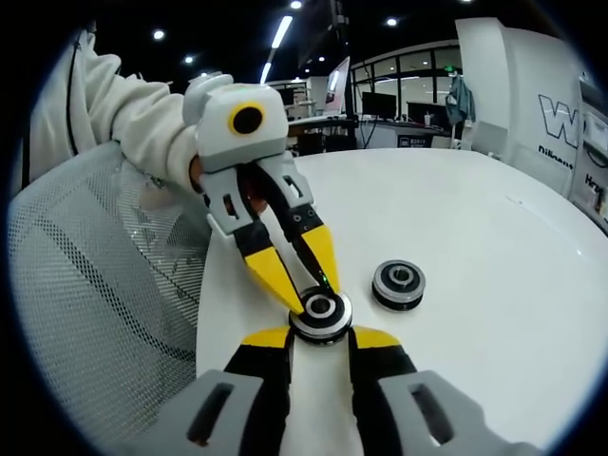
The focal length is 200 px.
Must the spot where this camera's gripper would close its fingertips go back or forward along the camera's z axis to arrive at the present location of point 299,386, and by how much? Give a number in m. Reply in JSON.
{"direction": "back", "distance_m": 0.029}

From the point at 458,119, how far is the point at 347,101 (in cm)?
197.8

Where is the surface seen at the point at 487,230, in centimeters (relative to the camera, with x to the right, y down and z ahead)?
(24.2, -0.5, 20.4)

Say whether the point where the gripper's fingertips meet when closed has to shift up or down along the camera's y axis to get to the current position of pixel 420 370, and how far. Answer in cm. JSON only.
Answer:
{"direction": "down", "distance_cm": 2.5}

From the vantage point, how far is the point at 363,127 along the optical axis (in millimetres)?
2160

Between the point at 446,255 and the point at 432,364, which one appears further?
the point at 446,255

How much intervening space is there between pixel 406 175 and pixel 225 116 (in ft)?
1.255

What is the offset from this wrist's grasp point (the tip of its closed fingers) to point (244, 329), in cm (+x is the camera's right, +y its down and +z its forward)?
(-5.7, 1.0, 0.8)

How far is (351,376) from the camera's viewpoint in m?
0.093

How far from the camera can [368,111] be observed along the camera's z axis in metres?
2.265

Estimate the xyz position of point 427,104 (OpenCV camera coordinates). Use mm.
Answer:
(1766, -2019, 2279)

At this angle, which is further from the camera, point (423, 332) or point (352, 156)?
point (352, 156)

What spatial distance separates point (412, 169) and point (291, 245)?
14.64 inches

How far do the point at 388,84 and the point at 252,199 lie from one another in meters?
4.826

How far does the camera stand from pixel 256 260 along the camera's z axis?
124mm

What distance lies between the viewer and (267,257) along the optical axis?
0.126 meters

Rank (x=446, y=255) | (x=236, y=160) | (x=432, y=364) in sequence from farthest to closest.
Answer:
(x=446, y=255) > (x=236, y=160) > (x=432, y=364)

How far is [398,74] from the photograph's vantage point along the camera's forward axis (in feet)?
9.635

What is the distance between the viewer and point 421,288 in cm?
12.8

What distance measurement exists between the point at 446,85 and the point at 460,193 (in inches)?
142.84

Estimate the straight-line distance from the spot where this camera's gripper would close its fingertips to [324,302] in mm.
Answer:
16

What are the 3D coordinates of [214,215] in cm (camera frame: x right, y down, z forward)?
(-7.3, -1.3, 13.3)

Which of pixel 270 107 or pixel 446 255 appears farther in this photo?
pixel 446 255

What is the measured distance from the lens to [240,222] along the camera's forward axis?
135 mm

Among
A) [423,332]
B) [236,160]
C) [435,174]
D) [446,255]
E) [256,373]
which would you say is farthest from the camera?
[435,174]

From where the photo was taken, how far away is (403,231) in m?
0.220

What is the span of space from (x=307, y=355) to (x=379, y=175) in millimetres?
370
